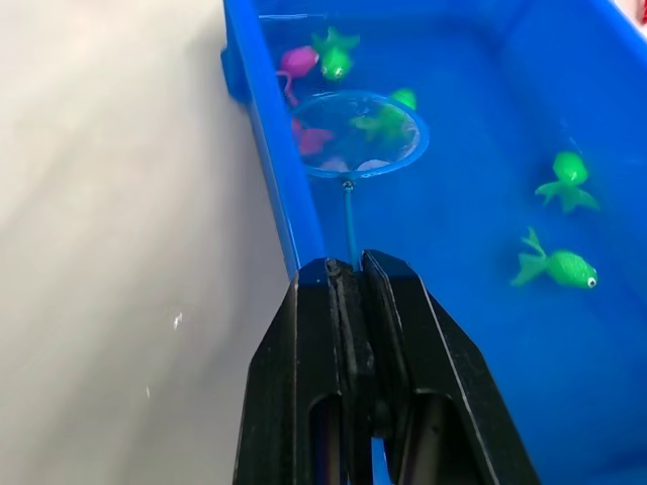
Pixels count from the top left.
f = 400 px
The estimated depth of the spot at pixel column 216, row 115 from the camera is 232 mm.
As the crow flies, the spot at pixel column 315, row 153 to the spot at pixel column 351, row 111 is 29 mm.
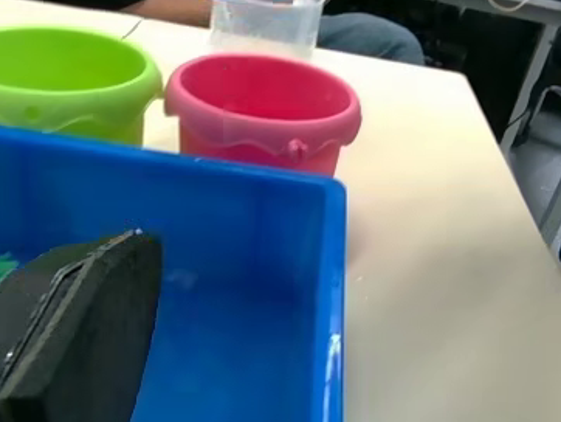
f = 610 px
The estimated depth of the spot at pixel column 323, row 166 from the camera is 374 mm.
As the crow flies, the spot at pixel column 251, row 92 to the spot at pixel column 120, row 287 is 373 mm.
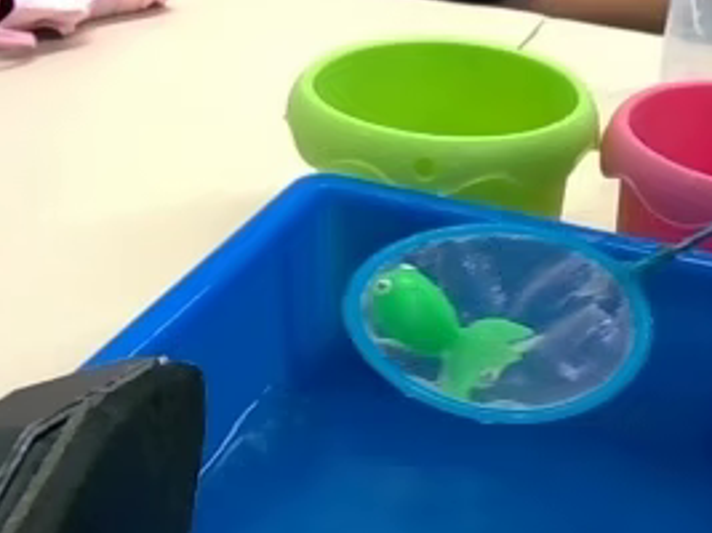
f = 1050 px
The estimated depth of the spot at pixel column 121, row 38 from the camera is 783 mm.
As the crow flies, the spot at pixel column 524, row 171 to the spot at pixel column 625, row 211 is 42 mm.
